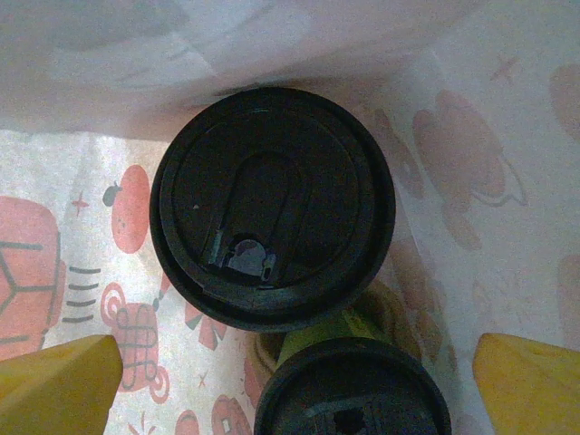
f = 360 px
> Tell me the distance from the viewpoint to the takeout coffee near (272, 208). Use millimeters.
115
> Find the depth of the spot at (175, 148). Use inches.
4.5
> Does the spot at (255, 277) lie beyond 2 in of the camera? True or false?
true
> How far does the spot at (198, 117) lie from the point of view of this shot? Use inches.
4.7
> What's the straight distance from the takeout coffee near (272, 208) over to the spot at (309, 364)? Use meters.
0.079
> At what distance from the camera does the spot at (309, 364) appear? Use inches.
6.1
